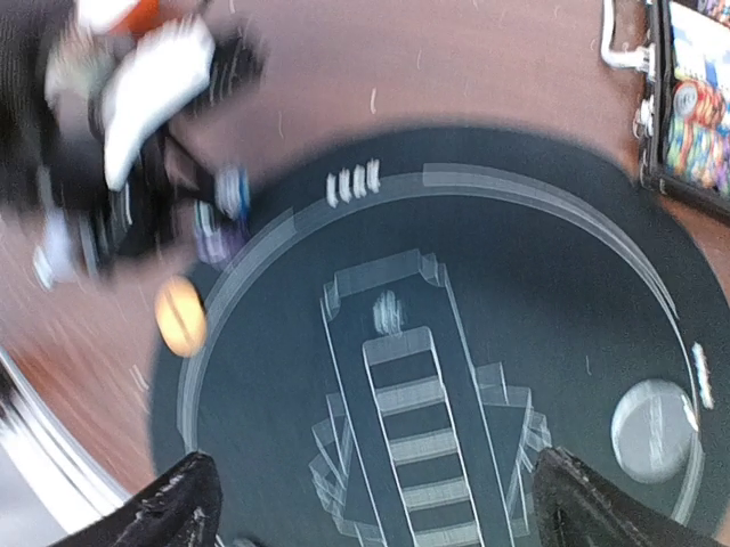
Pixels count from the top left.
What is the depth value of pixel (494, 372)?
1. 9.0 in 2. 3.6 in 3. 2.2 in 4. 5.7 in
1

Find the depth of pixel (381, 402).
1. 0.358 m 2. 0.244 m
2

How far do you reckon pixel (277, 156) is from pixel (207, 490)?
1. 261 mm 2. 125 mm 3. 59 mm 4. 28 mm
1

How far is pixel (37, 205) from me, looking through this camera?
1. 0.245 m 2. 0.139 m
2

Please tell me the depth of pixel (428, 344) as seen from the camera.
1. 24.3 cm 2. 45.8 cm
1

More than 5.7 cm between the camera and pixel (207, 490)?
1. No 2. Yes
2

